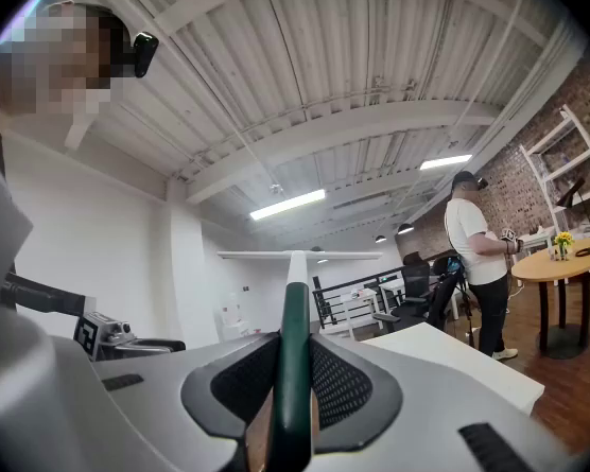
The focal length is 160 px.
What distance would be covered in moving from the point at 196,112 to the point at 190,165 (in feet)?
2.65

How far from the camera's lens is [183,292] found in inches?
61.42

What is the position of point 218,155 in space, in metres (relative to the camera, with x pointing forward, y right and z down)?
(1.949, -1.036, -1.103)

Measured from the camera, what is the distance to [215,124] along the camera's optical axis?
153.2 cm

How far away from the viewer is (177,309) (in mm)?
1415

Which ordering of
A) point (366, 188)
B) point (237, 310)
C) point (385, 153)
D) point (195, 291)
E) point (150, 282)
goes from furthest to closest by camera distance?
point (366, 188) > point (385, 153) > point (237, 310) > point (195, 291) > point (150, 282)

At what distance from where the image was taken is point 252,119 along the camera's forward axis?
1622 millimetres

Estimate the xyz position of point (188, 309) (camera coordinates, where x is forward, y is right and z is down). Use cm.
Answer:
(154.1, -123.8, 82.9)

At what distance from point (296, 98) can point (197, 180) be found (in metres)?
1.65

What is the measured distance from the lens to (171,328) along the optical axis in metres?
1.38

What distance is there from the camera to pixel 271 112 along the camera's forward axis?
5.282 ft

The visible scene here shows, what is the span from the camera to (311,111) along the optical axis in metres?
1.71

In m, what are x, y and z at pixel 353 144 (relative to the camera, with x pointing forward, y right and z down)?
(2.366, 0.954, -1.504)

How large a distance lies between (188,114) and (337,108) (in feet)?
5.67

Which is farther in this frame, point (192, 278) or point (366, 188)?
point (366, 188)

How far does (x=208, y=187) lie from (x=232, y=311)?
173.8cm

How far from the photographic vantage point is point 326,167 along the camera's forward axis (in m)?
2.81

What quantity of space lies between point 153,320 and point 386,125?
352.3 cm

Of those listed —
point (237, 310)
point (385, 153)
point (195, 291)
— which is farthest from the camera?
point (385, 153)

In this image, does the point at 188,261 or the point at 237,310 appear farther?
the point at 237,310

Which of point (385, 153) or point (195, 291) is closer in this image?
point (195, 291)

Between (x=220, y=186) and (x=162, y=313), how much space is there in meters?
1.72

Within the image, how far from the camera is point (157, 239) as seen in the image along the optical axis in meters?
1.65
